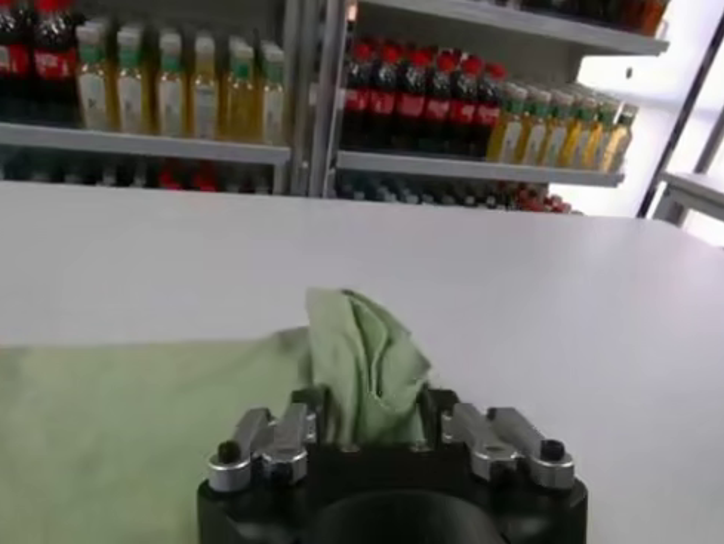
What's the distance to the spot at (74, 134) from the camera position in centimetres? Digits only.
95.6
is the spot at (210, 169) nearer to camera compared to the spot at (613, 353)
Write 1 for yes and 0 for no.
0
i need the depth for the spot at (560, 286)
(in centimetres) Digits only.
53.6
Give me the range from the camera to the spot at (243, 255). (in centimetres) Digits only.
46.9
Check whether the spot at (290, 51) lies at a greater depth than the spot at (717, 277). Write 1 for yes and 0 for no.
1
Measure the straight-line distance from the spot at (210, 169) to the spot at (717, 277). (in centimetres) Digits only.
108.5
